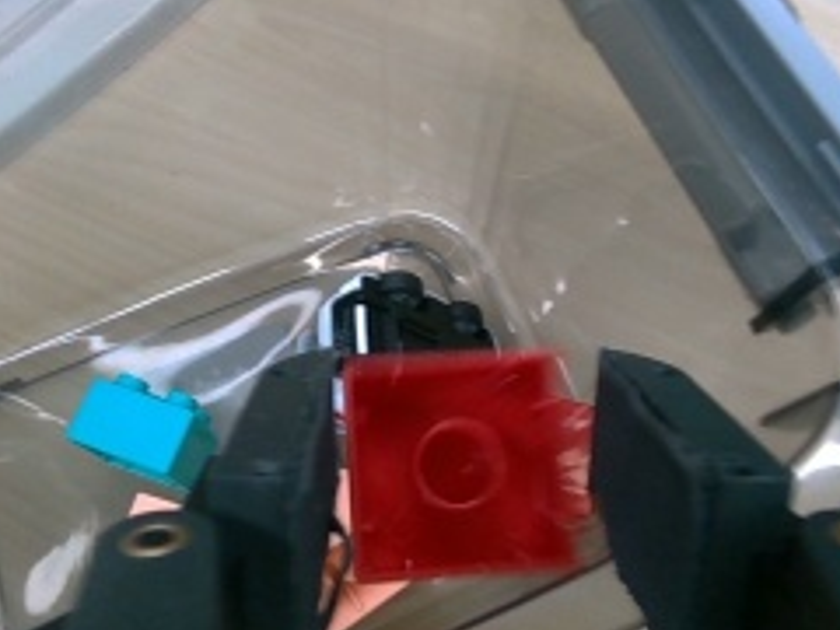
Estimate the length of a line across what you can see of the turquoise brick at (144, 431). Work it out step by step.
Actual span ≈ 2.3 cm
Edge pixels: (126, 468), (165, 393)
Span in the image = sqrt((165 - 126)^2 + (468 - 393)^2) = 85 px
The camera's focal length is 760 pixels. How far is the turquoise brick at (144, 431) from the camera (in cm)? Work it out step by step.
Distance = focal length * actual span / span in the image = 760 * 2.3 / 85 = 20.6 cm
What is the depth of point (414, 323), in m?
0.209
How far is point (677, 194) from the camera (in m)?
0.151
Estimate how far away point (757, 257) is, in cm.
13.4
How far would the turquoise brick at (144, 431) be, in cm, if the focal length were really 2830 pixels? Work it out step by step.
Distance = focal length * actual span / span in the image = 2830 * 2.3 / 85 = 76.6 cm
